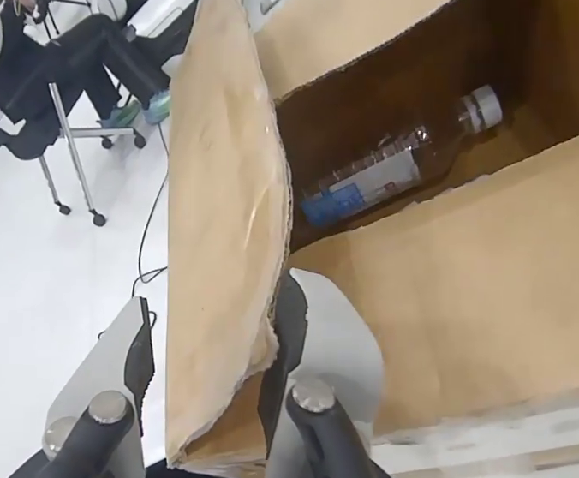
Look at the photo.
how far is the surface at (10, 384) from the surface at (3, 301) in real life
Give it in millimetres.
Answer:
615 millimetres.
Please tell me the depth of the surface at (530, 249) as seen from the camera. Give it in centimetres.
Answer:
14.3 centimetres.
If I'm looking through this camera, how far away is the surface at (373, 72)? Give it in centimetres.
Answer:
31.2 centimetres.
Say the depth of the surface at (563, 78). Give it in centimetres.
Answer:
28.7 centimetres.
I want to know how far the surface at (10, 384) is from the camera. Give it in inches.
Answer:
65.3 inches.
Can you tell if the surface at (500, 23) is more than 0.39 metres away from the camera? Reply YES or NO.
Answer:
NO.
